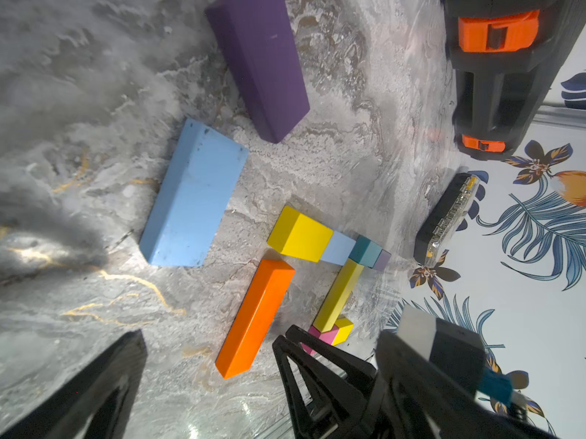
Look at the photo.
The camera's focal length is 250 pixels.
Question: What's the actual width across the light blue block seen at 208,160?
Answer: 3.0 cm

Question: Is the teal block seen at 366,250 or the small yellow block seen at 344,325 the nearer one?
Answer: the teal block

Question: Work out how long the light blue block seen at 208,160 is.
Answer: 6.0 cm

